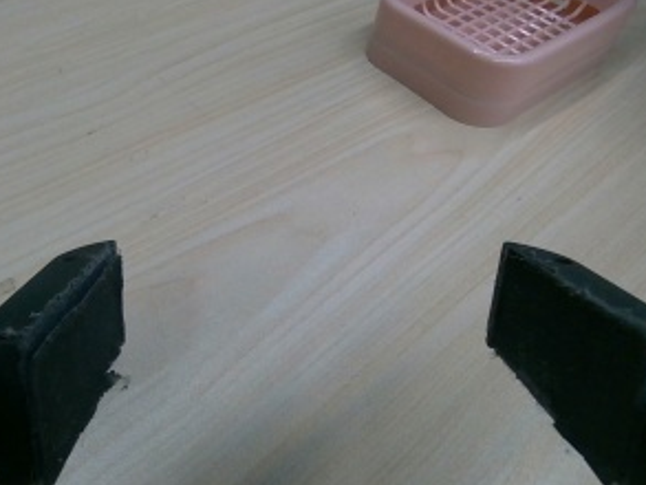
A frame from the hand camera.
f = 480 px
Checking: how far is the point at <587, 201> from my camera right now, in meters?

Roughly 0.216 m.

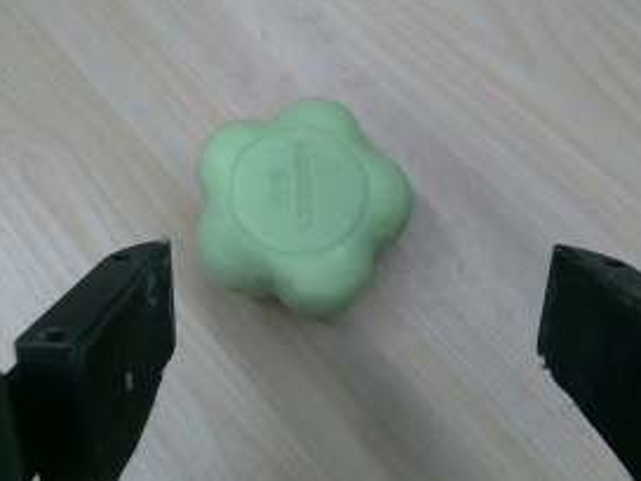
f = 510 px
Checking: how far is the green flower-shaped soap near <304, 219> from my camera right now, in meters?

Roughly 0.140 m.

